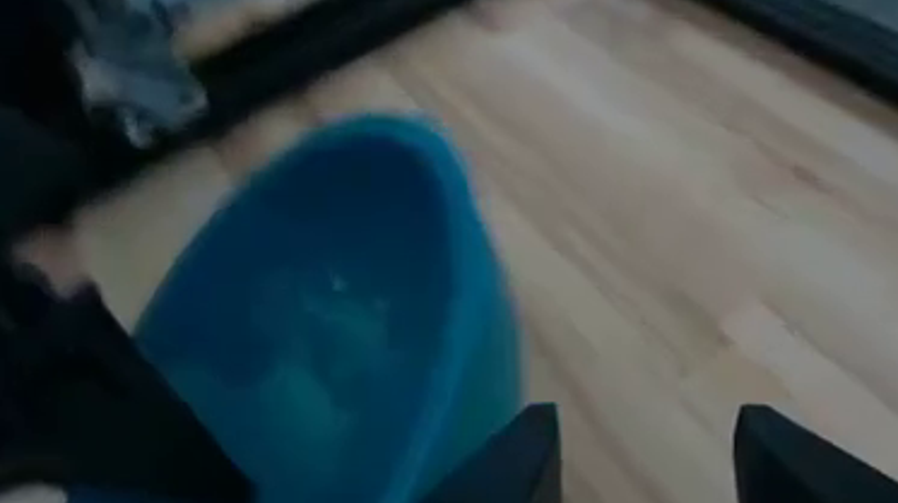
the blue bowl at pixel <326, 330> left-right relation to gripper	left
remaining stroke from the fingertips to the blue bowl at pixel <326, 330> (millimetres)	144
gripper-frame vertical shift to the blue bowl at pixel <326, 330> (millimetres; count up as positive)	-45
